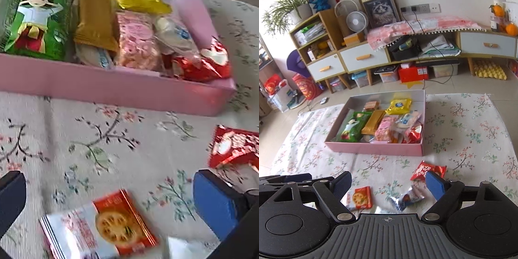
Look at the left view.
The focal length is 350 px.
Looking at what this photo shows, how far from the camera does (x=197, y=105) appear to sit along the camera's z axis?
33.1cm

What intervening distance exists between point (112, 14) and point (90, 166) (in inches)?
6.03

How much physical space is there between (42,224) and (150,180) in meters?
0.097

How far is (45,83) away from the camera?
10.98 inches

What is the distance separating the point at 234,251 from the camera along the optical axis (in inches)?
2.88

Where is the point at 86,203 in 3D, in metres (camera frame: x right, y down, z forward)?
(-0.032, 0.056, 0.257)

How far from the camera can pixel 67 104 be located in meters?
0.299

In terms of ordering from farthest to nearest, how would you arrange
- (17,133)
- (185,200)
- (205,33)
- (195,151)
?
(205,33) > (195,151) > (185,200) > (17,133)

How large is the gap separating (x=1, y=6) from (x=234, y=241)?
290 millimetres

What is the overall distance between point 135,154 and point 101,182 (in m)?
0.041

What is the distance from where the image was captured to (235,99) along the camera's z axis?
0.377 meters

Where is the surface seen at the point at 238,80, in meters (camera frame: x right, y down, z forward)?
(0.130, -0.056, 0.399)

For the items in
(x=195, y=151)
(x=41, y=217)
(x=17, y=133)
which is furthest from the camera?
(x=195, y=151)

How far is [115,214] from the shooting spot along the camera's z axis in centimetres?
25.1

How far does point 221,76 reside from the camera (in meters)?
0.326

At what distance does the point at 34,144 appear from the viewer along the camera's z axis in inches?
10.46

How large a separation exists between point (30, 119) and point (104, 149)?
6.4 centimetres

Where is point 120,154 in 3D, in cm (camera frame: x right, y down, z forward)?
(-0.8, 2.0, 29.1)

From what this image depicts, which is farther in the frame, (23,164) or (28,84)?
(28,84)

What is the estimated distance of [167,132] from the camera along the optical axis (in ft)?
1.052

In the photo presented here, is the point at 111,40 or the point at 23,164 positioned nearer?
the point at 23,164

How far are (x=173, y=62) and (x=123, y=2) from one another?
83 mm

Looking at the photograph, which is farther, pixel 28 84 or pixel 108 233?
pixel 28 84
